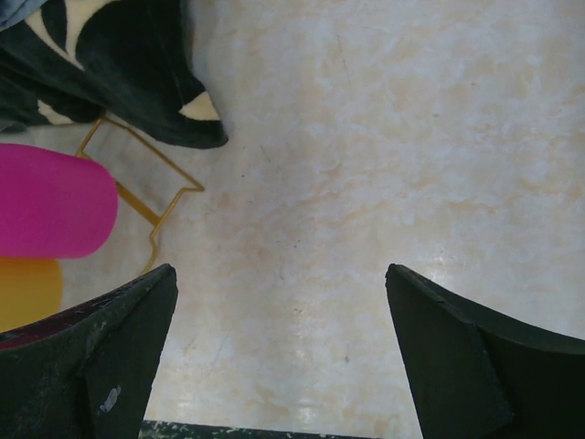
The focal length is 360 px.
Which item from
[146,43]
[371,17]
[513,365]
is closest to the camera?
[513,365]

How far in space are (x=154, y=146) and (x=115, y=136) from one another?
0.207ft

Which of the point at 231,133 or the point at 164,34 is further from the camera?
the point at 231,133

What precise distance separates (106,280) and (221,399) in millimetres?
218

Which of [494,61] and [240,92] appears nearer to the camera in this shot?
[494,61]

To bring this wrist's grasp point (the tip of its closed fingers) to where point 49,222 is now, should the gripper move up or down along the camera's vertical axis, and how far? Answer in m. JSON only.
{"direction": "up", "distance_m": 0.020}

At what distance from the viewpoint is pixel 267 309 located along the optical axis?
0.429 m

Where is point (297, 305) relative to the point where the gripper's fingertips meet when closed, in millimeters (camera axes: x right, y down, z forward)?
(10, 77, 273)

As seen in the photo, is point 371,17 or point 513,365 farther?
point 371,17

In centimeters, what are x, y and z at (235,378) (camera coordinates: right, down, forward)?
(-6.9, 18.9, 43.2)

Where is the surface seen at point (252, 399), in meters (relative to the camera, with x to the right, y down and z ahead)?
(-0.047, 0.211, 0.426)

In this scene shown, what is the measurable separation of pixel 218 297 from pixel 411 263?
0.764 feet

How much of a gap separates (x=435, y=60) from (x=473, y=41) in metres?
0.045

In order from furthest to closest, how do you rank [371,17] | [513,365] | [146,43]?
[371,17]
[146,43]
[513,365]

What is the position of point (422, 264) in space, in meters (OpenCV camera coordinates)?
(0.144, 0.047, 0.396)

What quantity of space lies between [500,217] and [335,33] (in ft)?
0.943

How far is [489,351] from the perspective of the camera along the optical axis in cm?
7.5

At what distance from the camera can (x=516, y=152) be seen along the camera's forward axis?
0.383 m

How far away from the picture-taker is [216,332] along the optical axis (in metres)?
0.441

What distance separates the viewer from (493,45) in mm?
395

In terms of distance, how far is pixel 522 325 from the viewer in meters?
0.084

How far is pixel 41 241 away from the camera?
0.239m

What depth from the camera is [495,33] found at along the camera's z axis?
1.296 ft

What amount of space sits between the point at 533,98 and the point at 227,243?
38.2cm

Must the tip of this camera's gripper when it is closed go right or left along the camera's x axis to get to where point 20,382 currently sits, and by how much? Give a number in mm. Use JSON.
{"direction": "left", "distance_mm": 43}

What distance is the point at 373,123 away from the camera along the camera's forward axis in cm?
41.7

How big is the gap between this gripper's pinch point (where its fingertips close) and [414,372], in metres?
0.062
